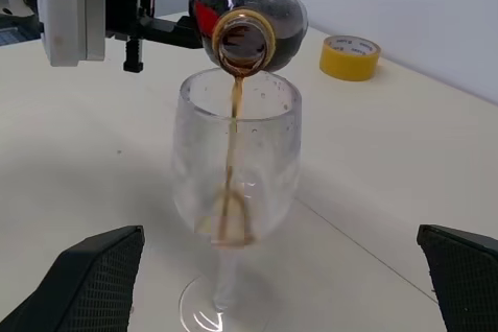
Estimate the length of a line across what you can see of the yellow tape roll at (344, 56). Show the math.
Real size ≈ 8.5 cm
Endpoints: (322, 52), (376, 64)
Apparent size = √((376 - 322)² + (64 - 52)²) = 55 px
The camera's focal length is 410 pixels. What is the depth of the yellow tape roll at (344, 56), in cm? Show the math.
Depth = focal length × real size / apparent size = 410 × 8.5 / 55 = 63.4 cm
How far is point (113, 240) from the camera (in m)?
0.088
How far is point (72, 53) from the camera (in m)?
0.235
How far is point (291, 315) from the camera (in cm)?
30.5
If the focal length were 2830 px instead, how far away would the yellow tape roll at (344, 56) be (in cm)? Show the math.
Depth = focal length × real size / apparent size = 2830 × 8.5 / 55 = 437.4 cm
